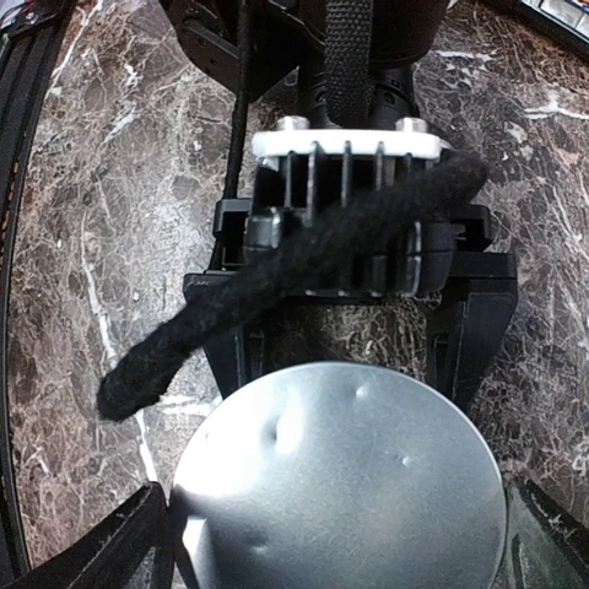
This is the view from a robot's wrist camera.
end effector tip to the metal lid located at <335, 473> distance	0.5 inches.
